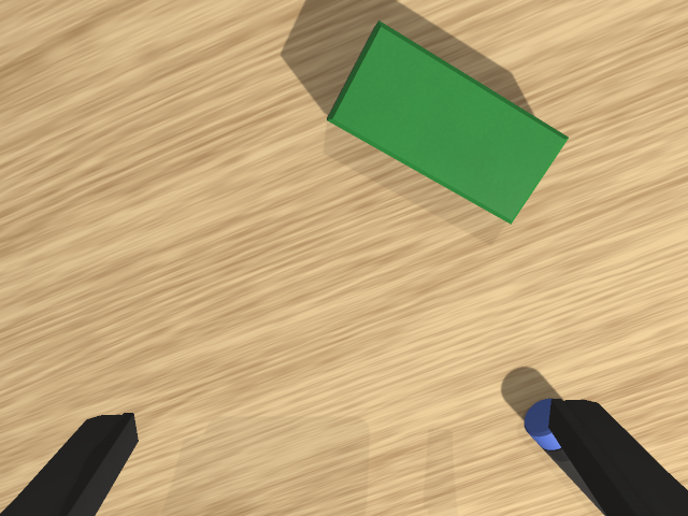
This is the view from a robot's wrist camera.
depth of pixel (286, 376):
7.7 inches
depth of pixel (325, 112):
6.5 inches
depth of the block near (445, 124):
5.8 inches
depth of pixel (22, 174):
6.6 inches
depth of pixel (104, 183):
6.7 inches
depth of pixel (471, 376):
7.8 inches
